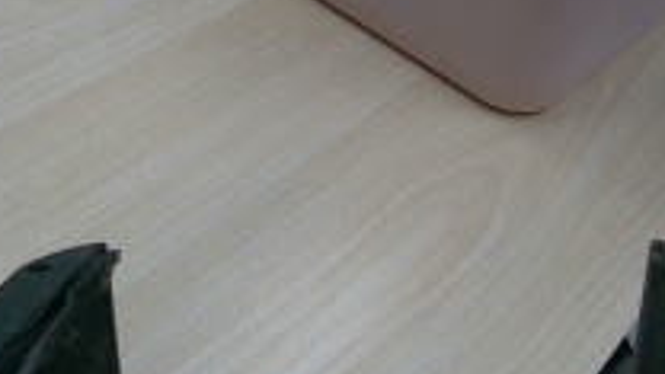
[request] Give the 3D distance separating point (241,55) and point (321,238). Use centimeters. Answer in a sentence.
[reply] I get 9.2 cm.
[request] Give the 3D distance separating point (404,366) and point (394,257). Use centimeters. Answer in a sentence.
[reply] I get 3.6 cm.
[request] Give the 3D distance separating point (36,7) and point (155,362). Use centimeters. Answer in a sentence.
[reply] I get 16.8 cm.
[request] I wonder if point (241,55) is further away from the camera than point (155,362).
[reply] Yes.
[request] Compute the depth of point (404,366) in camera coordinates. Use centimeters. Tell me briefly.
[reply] Close to 18.0 cm.
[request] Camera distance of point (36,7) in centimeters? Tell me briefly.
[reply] 27.5 cm from the camera.
